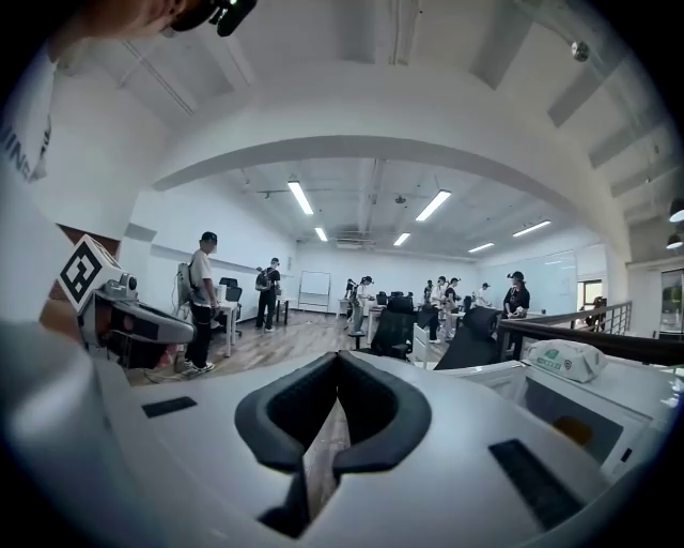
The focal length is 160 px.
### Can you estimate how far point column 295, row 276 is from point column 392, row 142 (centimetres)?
533.8 centimetres

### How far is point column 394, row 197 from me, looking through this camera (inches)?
148.5 inches

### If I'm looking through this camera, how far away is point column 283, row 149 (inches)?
40.6 inches

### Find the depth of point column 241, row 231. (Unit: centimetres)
329.1 centimetres

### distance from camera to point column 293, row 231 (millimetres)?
5560 millimetres

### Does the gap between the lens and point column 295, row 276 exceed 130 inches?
yes

